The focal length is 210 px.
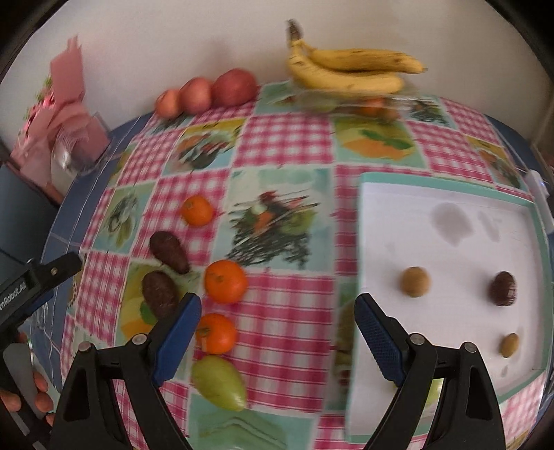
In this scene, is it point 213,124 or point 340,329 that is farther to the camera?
point 213,124

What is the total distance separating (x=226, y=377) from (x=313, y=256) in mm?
128

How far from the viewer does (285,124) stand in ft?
0.901

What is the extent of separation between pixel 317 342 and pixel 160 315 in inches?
5.76

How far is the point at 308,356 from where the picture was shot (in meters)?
0.156

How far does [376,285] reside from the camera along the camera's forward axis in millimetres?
166

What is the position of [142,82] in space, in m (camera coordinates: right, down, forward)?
(-0.333, -0.387, 0.343)

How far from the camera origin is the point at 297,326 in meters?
0.169

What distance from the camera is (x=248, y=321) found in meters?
0.178

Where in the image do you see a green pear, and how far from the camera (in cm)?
[219, 383], 12.8 cm

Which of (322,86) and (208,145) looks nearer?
(322,86)

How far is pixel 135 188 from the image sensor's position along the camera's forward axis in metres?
0.287

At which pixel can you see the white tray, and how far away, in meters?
(381,215), 0.190 meters

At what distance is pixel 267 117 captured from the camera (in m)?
0.295

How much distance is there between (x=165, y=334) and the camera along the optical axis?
0.072m

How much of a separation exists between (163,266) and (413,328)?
26.1 cm

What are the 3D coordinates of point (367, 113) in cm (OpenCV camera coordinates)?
(13.3, -18.2, 25.2)

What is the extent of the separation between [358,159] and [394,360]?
0.218 metres

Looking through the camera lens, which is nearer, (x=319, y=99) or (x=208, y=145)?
(x=319, y=99)
